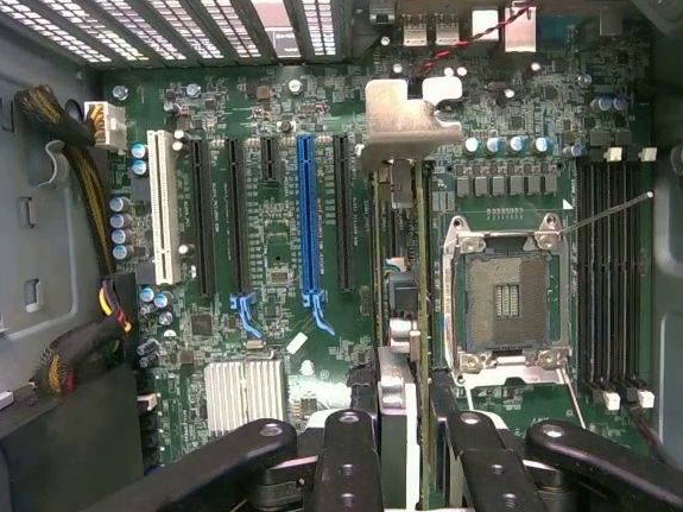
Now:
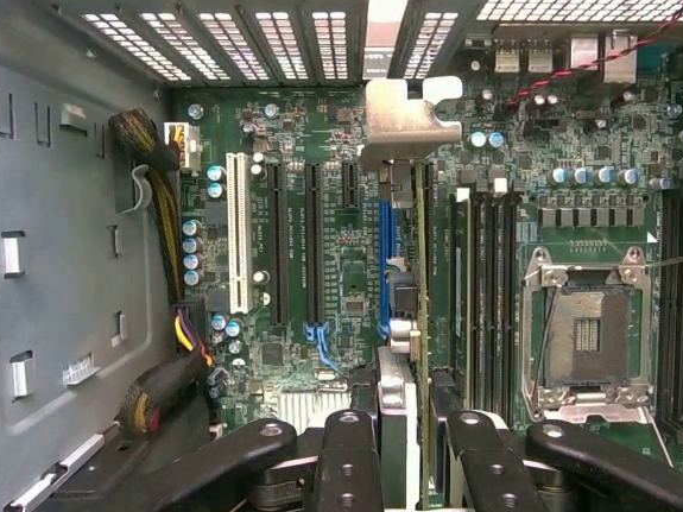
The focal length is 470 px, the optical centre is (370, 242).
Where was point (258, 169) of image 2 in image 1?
[179, 145]
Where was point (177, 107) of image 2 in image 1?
[103, 89]
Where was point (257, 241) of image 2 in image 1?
[183, 216]
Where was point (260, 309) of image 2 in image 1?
[189, 282]
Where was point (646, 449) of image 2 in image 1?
[569, 411]
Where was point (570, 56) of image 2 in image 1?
[472, 28]
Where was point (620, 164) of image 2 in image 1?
[534, 133]
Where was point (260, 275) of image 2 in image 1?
[185, 247]
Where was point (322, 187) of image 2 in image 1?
[244, 162]
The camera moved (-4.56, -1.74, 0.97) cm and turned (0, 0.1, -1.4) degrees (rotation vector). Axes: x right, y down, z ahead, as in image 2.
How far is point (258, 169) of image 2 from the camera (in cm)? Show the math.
Same point in image 1: (179, 145)
Lens distortion: small
With the camera's turn undone = (179, 145) rotated by (0, -0.1, 1.4) degrees = (180, 140)
Disparity in x = 180 − 258 = -78 px
Pixels from centre = 180 − 370 = -190 px
Depth = (focal length × move right − pixels from centre × move ahead) / disparity = (470 × (-4.56) − (-190) × 0.97) / (-78) = (-2143.2 − (-184.3)) / (-78) = -1958.9 / (-78) = 25.1 cm
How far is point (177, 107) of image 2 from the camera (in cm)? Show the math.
Same point in image 1: (103, 89)
Lens distortion: small
With the camera's turn undone = (103, 89) rotated by (0, -0.1, 1.4) degrees = (106, 82)
Disparity in x = 106 − 177 = -71 px
Pixels from centre = 106 − 370 = -264 px
Depth = (focal length × move right − pixels from centre × move ahead) / disparity = (470 × (-4.56) − (-264) × 0.97) / (-71) = (-2143.2 − (-256.08)) / (-71) = -1887.12 / (-71) = 26.6 cm
